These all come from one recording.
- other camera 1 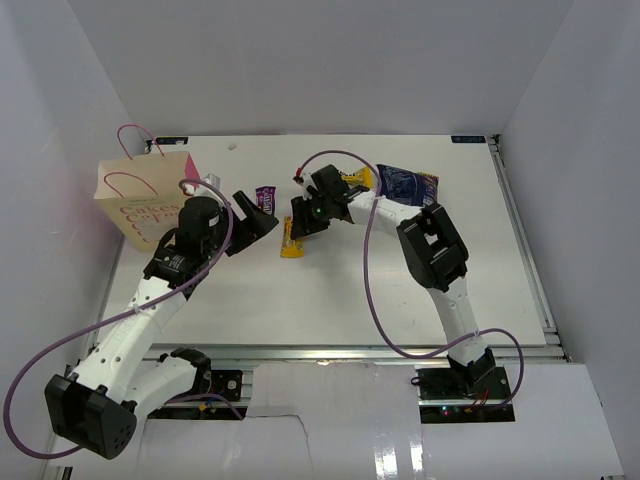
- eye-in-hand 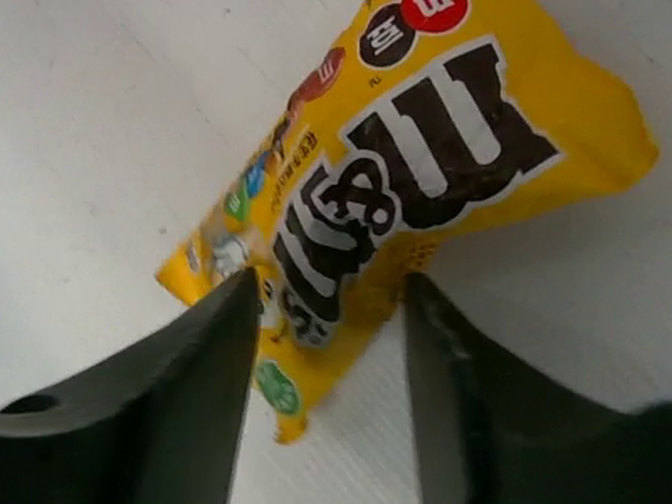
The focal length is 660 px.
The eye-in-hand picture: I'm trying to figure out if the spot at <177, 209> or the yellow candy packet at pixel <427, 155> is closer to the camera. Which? The yellow candy packet at pixel <427, 155>.
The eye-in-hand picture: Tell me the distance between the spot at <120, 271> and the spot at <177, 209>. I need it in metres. 0.036 m.
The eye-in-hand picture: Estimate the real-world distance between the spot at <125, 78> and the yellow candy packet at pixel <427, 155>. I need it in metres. 0.118 m.
